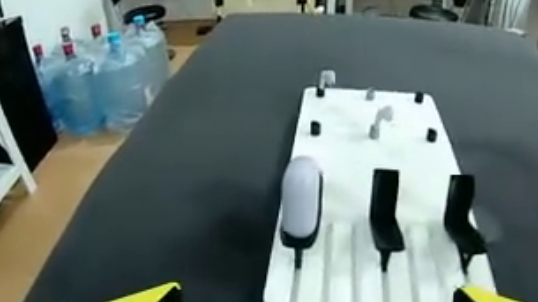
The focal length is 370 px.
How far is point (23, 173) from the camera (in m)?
1.282
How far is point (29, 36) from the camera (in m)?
1.540
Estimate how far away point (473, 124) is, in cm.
41.8
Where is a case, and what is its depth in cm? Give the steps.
Pixel: (298, 202)
Edge pixels: (300, 156), (300, 249)
Size in pixels = 249 - 156 = 93 px
Actual size ≈ 6.1 cm
Distance from the camera = focal length * actual size / size in pixels = 370 * 6.1 / 93 = 24.3 cm
